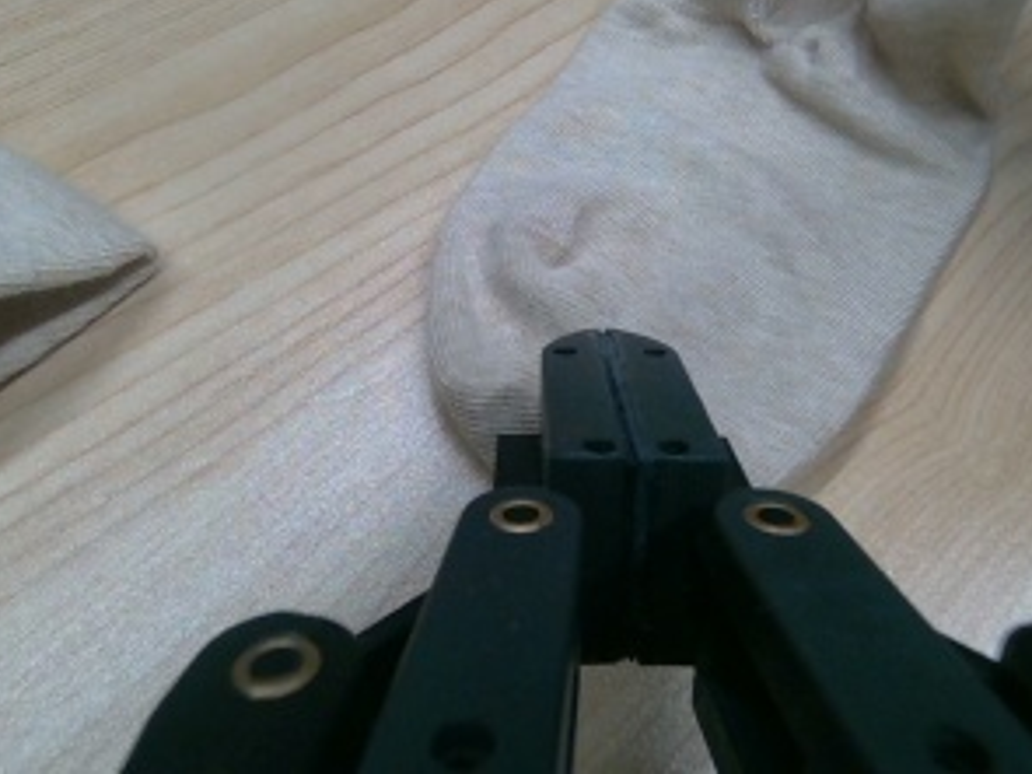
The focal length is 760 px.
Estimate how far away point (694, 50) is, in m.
0.157
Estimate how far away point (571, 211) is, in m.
0.121
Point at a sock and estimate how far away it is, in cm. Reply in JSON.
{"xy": [722, 204], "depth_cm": 12.6}
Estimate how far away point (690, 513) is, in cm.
7.4
